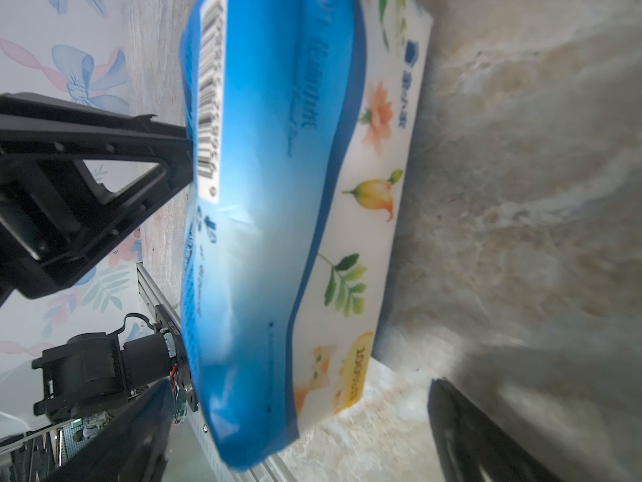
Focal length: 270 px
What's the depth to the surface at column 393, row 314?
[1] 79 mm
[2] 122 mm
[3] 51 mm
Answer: 2
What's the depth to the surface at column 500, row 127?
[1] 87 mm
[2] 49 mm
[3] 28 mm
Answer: 1
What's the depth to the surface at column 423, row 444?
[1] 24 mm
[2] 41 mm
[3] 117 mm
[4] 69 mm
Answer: 3
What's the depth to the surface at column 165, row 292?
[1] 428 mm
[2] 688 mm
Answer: 1
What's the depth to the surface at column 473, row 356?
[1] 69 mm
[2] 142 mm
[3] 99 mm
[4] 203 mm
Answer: 3
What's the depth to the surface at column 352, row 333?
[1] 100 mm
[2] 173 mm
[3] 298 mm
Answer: 1
